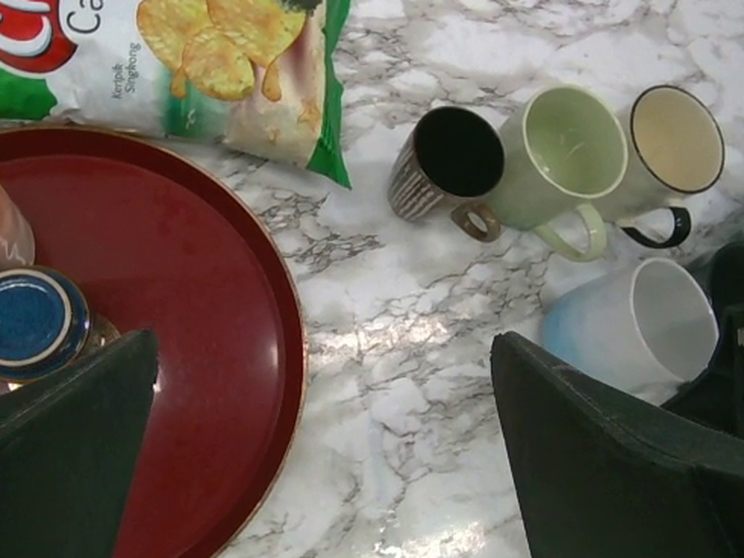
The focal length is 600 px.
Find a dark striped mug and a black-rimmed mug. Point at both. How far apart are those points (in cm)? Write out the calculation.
Dark striped mug: pixel (449, 158), depth ≈ 43.7 cm
Black-rimmed mug: pixel (675, 146), depth ≈ 45.9 cm
Offset across the image ≈ 18.1 cm
Depth offset = 45.9 - 43.7 = 2.2 cm
Distance = sqrt(offset across the image^2 + depth offset^2) = sqrt(18.1^2 + 2.2^2) = 18.2 cm
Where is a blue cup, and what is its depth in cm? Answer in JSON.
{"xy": [26, 323], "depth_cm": 30.0}
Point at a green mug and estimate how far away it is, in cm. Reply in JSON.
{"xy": [564, 150], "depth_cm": 47.8}
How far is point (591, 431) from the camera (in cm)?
9.0
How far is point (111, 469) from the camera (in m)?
0.122
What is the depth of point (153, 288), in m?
0.400
